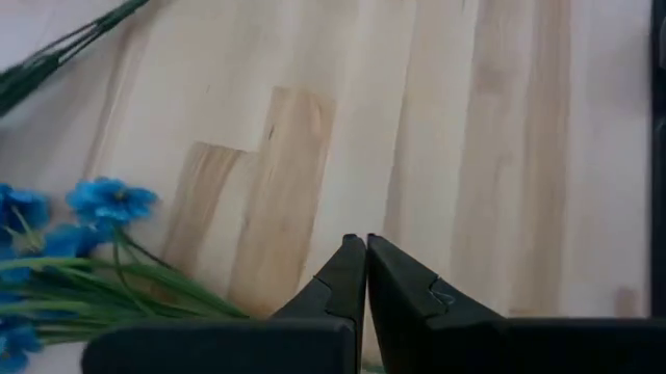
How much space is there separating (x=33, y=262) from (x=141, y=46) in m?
0.14

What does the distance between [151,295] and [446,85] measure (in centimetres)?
23.1

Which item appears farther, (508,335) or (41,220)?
(41,220)

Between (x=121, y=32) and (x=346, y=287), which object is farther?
(x=121, y=32)

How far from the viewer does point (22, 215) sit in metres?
0.19

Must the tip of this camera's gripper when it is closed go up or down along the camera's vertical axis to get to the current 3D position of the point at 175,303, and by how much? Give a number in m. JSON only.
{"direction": "down", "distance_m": 0.045}

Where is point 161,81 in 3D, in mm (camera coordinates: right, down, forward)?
(-113, -70, 217)

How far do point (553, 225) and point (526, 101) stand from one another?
0.09 meters

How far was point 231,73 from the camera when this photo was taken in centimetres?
22.2

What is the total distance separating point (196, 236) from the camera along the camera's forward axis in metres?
0.20

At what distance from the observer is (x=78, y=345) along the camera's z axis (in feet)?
0.62

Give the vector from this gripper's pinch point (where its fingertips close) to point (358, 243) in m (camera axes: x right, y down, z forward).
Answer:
(-0.004, -0.004, -0.012)

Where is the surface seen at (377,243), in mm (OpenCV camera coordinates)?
(12, 15, 97)

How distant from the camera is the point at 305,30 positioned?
0.763 feet

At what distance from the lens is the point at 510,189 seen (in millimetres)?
230

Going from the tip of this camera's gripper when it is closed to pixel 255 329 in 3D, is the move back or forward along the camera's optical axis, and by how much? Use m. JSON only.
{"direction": "back", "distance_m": 0.075}

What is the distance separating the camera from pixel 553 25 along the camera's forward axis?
254 millimetres

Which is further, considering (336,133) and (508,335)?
(336,133)

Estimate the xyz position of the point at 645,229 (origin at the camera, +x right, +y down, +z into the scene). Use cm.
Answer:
(21.9, 2.8, 23.6)

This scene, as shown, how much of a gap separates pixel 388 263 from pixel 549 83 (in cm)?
23.9

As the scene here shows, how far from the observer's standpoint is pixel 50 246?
17.9cm

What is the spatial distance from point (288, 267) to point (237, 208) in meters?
0.05

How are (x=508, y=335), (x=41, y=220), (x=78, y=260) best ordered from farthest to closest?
(x=41, y=220)
(x=78, y=260)
(x=508, y=335)

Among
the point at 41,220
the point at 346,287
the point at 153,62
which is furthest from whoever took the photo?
the point at 153,62

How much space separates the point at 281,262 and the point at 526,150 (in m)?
0.18

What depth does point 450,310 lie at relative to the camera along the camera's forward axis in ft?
0.20

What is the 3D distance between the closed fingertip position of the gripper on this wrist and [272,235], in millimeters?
111
